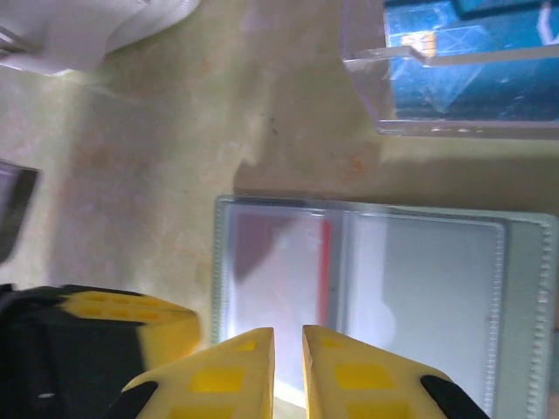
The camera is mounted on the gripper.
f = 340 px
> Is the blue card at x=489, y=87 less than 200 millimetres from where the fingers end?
yes
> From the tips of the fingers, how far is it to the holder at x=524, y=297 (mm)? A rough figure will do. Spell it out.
eighty-six millimetres
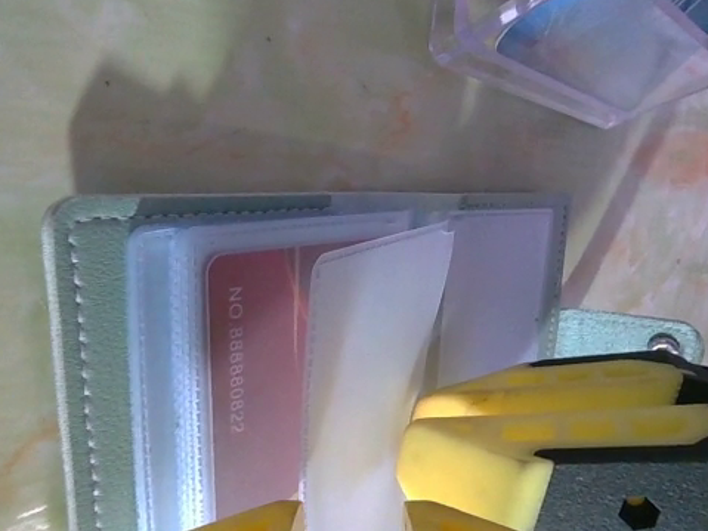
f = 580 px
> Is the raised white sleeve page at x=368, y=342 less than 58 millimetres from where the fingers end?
yes
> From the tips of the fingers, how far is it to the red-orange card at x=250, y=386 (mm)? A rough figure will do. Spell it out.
twenty-seven millimetres
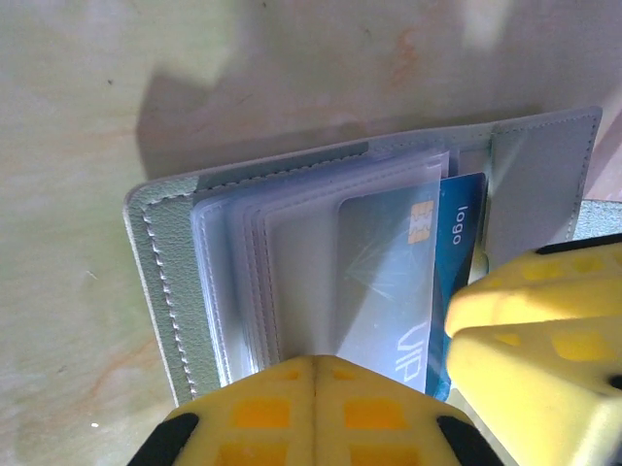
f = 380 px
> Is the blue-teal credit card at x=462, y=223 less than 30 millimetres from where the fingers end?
no
